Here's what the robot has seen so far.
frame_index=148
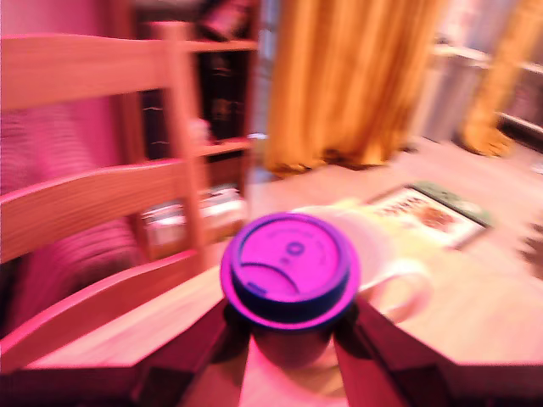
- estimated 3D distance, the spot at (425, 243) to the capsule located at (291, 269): 13 inches
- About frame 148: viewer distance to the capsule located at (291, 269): 4 inches
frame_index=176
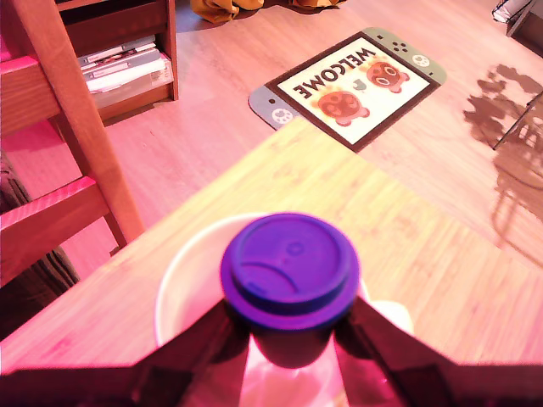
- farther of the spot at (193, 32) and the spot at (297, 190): the spot at (193, 32)
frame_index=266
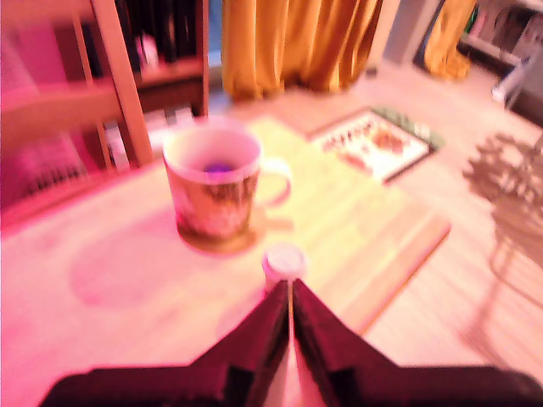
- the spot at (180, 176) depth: 11 inches
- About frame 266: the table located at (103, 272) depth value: 12 inches
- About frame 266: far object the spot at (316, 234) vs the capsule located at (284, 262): the spot at (316, 234)
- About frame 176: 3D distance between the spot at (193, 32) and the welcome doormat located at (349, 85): 26 inches
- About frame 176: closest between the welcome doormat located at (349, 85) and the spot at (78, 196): the spot at (78, 196)
